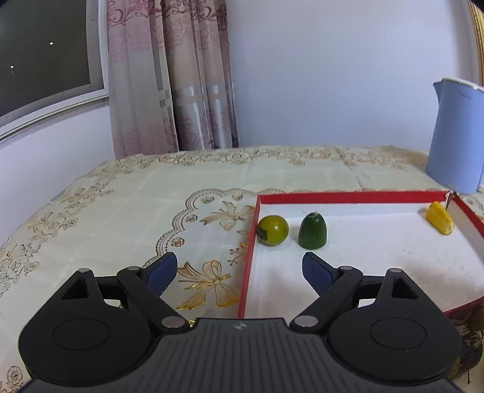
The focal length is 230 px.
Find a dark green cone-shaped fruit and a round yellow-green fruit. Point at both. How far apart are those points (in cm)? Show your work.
Dark green cone-shaped fruit: at (311, 238), depth ≈ 23.2 cm
Round yellow-green fruit: at (273, 228), depth ≈ 24.0 cm
Offset across the image ≈ 4.3 cm
Depth offset = 24.0 - 23.2 = 0.8 cm
Straight-line distance = √(offset across the image² + depth offset²) = √(4.3² + 0.8²) = 4.4 cm
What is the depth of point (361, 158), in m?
0.474
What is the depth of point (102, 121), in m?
0.788
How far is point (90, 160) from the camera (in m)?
0.777
